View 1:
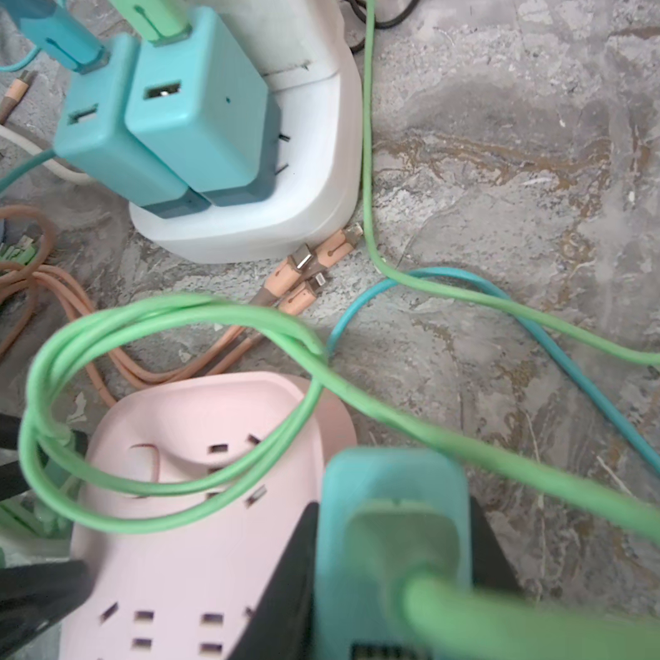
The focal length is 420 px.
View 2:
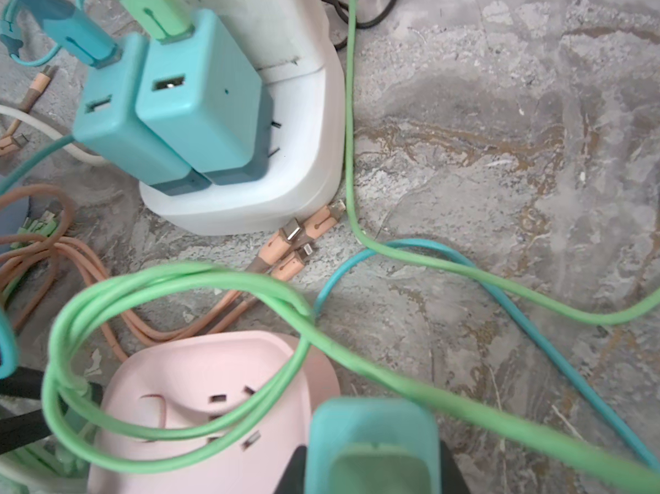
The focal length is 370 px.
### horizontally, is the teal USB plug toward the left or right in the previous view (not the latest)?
Left

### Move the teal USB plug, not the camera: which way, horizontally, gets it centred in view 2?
Right

